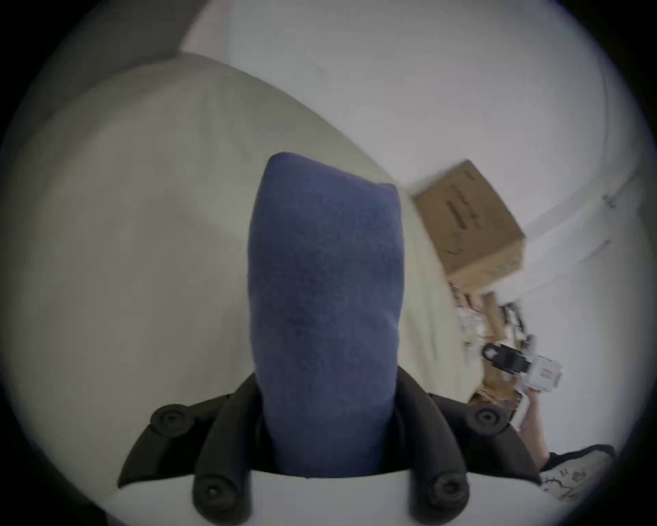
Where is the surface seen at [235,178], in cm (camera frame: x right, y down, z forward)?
(-14.0, -12.9, 25.3)

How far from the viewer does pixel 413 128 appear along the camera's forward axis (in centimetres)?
77.0

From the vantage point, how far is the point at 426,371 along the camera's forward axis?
1.229ft

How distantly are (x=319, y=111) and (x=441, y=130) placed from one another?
2.116 ft

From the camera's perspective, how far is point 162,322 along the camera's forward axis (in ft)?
0.420

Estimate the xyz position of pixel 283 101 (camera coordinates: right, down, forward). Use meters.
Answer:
(-0.164, -0.594, 0.538)

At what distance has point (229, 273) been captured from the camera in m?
0.195

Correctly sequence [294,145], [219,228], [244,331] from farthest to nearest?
[294,145] > [219,228] > [244,331]

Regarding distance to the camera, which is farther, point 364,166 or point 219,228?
point 364,166

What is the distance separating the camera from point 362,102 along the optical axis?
0.666 m

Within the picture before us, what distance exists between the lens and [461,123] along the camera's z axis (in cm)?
69.4

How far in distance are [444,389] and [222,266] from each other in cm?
59.9

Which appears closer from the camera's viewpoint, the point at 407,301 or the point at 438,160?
the point at 407,301

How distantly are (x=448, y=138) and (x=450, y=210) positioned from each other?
0.427m

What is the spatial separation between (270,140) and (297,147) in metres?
0.082

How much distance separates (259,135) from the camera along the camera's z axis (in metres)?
0.343

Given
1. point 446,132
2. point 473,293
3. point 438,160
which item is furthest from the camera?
point 473,293

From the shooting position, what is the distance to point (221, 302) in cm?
17.6

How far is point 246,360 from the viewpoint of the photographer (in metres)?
0.167

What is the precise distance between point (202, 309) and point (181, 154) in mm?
225

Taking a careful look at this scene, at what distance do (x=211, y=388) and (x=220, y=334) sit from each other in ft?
0.179

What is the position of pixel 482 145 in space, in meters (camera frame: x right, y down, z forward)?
(0.930, -0.715, 0.786)
